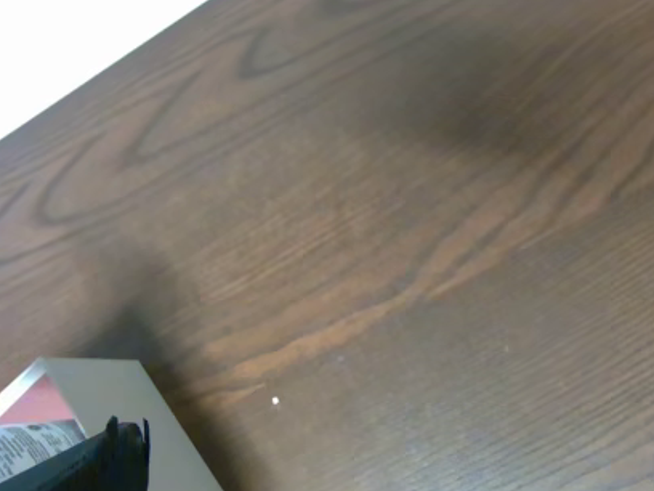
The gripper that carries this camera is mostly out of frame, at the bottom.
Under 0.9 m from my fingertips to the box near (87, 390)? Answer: Yes
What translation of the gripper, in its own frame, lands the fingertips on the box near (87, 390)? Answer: 0.218 m to the left, 0.147 m down, 0.219 m forward
